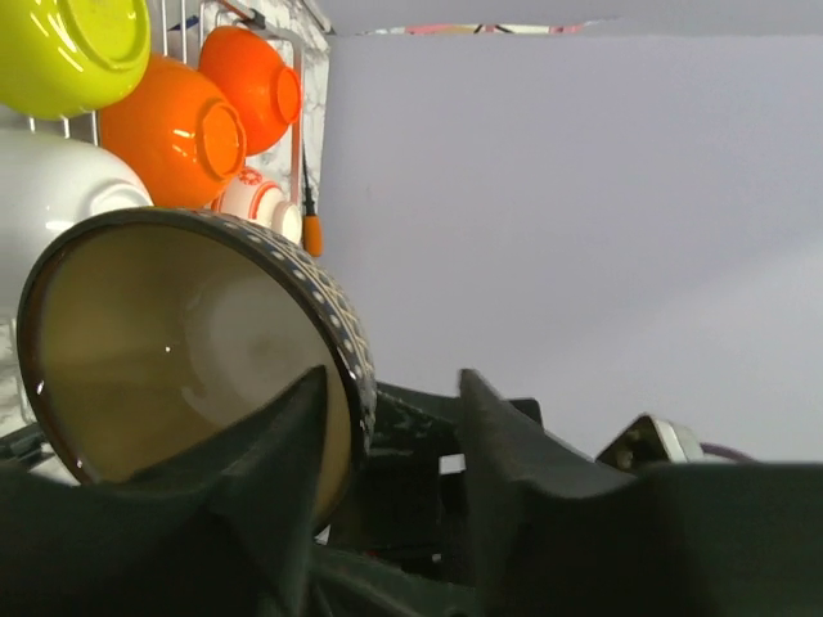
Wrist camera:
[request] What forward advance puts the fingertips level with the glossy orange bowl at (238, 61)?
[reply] The approach-axis offset between the TCP and the glossy orange bowl at (238, 61) is 35.0 cm.
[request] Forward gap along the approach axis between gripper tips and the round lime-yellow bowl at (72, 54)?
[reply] Ignoring sideways offset, the round lime-yellow bowl at (72, 54) is ahead of the fingertips along the tool axis by 17.9 cm.
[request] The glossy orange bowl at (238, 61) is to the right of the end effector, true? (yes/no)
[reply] No.
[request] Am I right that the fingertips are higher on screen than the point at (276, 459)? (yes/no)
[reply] Yes.
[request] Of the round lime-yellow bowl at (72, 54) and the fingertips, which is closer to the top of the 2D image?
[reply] The round lime-yellow bowl at (72, 54) is closer to the top edge than the fingertips.
